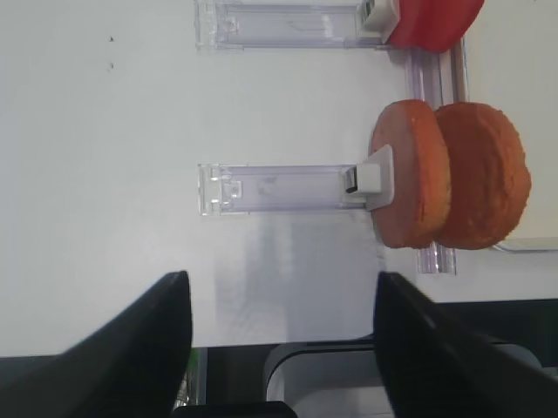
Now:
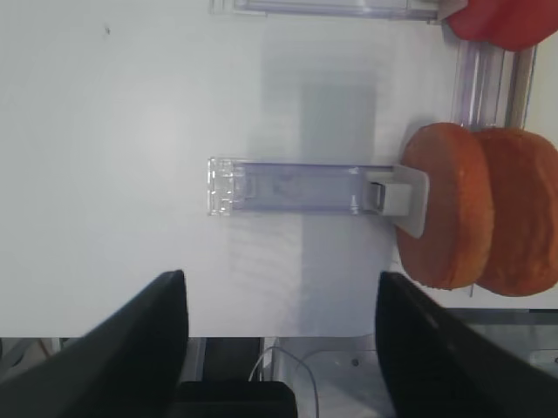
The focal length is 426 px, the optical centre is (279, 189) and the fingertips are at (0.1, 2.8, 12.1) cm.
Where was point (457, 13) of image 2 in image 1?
[394, 30]
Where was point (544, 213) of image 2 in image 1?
[492, 151]
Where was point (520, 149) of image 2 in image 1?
[464, 111]
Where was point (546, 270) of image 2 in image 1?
[506, 201]
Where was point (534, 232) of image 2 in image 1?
[489, 170]
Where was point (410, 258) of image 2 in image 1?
[384, 227]
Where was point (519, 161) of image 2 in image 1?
[464, 120]
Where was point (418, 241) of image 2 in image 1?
[390, 207]
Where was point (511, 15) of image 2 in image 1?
[433, 14]
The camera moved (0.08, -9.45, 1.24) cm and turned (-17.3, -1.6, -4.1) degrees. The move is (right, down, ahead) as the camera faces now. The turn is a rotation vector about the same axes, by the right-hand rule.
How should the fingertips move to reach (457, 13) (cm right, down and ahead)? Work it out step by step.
Same point in image 1: (394, 30)
Lens distortion: small
With the camera's turn undone = (394, 30) rotated by (17.3, 1.6, 4.1) degrees = (448, -132)
Parallax in y = -132 - 13 = -145 px
Pixels from centre = -132 - 189 = -321 px
Depth = (focal length * move down - pixels from centre * move ahead) / parallax = (426 * (-9.45) - (-321) * 1.24) / (-145) = (-4025.7 - (-398.04)) / (-145) = -3627.66 / (-145) = 25.0 cm
Right of the camera ~ 10.3 cm
Down from the camera ~ -10.2 cm
Offset = (right, down, depth) - fingertips = (10.3, -10.2, 25.0) - (0.1, 2.8, 12.1) = (10.2, -13.0, 12.9) cm
If I closed now, would that point be between the fingertips? no
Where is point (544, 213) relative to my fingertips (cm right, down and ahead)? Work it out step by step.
Same point in image 1: (492, 151)
Lens distortion: small
With the camera's turn undone = (492, 151) rotated by (17.3, 1.6, 4.1) degrees = (530, 30)
Parallax in y = 30 - 213 = -183 px
Pixels from centre = 30 - 189 = -159 px
Depth = (focal length * move down - pixels from centre * move ahead) / parallax = (426 * (-9.45) - (-159) * 1.24) / (-183) = (-4025.7 - (-197.16)) / (-183) = -3828.54 / (-183) = 20.9 cm
Right of the camera ~ 12.8 cm
Down from the camera ~ 1.2 cm
Offset = (right, down, depth) - fingertips = (12.8, 1.2, 20.9) - (0.1, 2.8, 12.1) = (12.7, -1.6, 8.8) cm
If I closed now, would that point be between the fingertips? no
